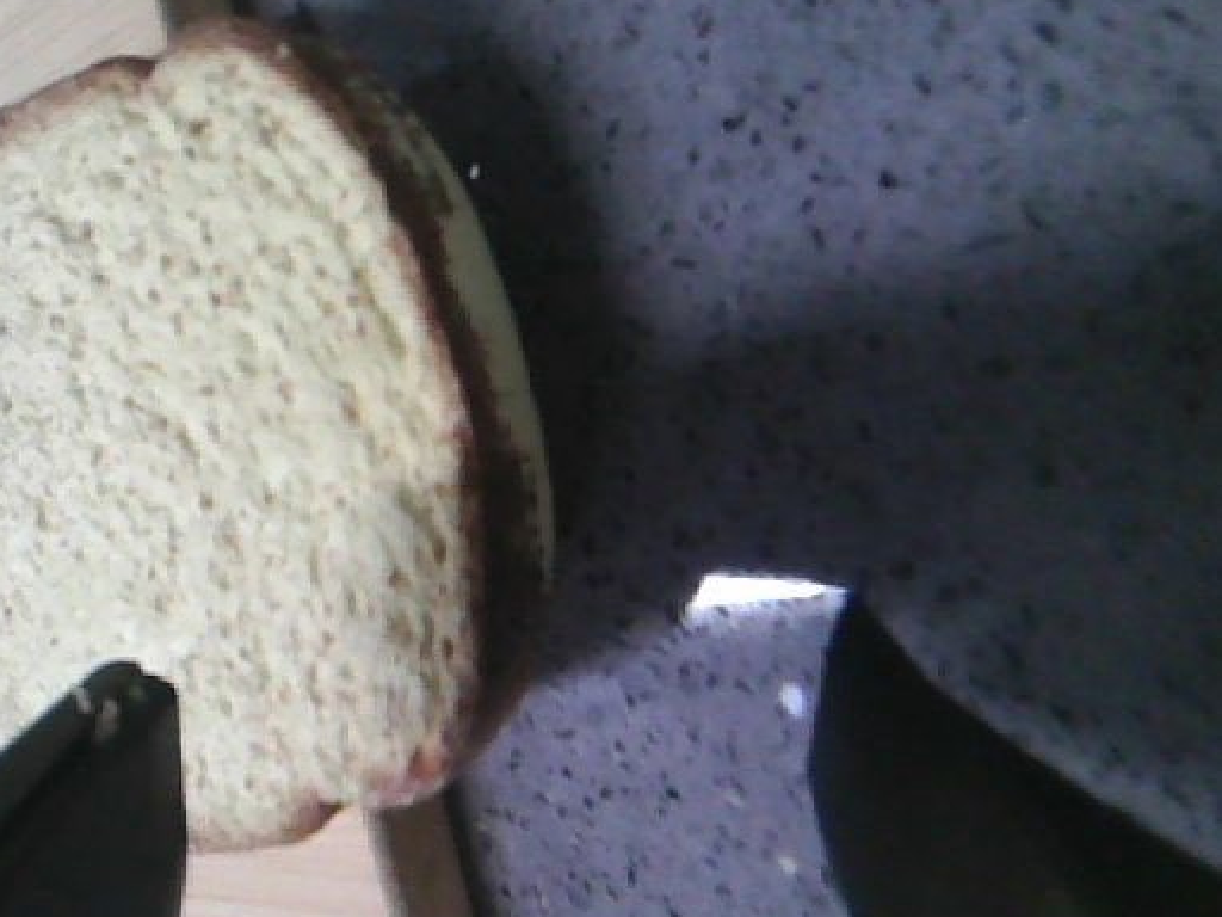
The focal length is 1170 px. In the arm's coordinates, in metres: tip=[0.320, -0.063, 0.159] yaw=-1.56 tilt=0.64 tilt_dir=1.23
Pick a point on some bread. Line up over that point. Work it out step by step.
Bread: at (168, 357)
Where the gripper would land: (709, 607)
Gap right in the picture: about -0.064 m
Gap up in the picture: about 0.035 m
Picture right, in the arm's axes = (cos(yaw), sin(yaw)) = (cos(-1.56), sin(-1.56)) = (0.011, -1.000)
Picture up, in the arm's axes = (-sin(yaw), cos(yaw)) = (1.000, 0.011)
Move = gap right * picture right + gap up * picture up = -0.064 * (0.011, -1.000) + 0.035 * (1.000, 0.011) = (0.034, 0.064) m
Target = tip + move = (0.320, -0.063) + (0.034, 0.064) = (0.354, 0.001) m
Distance to move = sqrt(0.034^2 + 0.064^2) = 0.072 m
Lined up before moving (within 0.02 m)? 0.072 >= 0.02, so no
